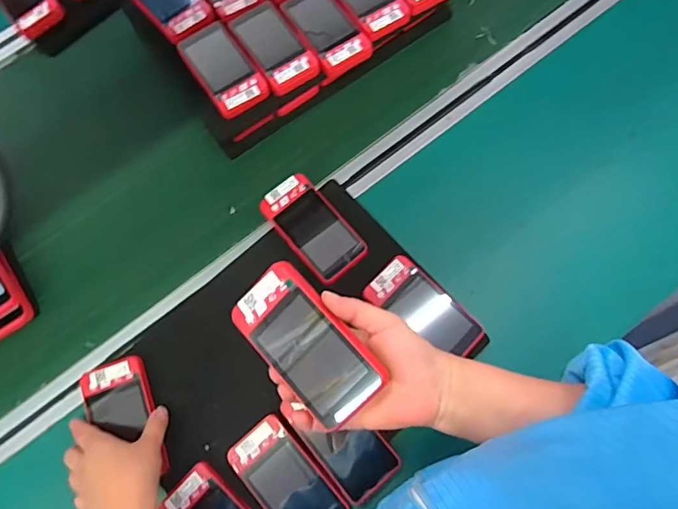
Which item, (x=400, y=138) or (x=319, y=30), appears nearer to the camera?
(x=400, y=138)

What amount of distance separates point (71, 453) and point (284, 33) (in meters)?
0.500

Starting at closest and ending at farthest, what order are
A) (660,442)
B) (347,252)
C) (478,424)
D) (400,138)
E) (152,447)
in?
(660,442) → (478,424) → (152,447) → (347,252) → (400,138)

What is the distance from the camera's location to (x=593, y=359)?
349 mm

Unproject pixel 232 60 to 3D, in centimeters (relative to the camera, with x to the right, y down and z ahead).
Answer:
(-12.3, -22.4, 57.3)

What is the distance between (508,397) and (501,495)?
0.382 ft

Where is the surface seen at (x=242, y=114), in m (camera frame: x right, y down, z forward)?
(-0.115, -0.167, 0.592)

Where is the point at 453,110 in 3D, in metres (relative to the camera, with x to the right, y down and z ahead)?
(0.139, -0.175, 0.617)

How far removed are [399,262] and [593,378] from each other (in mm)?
234

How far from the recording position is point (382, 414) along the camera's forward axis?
1.212ft

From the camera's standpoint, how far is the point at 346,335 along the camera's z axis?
0.362m

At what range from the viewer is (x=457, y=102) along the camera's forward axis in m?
0.621

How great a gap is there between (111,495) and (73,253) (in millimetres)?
306

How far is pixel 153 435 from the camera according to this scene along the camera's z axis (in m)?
0.468

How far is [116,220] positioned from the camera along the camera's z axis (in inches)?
24.48

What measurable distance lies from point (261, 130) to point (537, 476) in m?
0.477

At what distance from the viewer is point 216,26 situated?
58.8 centimetres

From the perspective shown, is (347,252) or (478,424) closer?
(478,424)

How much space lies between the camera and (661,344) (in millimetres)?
1041

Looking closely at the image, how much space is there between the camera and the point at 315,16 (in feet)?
2.816

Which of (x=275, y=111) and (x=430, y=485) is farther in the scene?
(x=275, y=111)

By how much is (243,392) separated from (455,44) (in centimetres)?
50.4

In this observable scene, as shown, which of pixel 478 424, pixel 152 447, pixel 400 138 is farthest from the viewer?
pixel 400 138
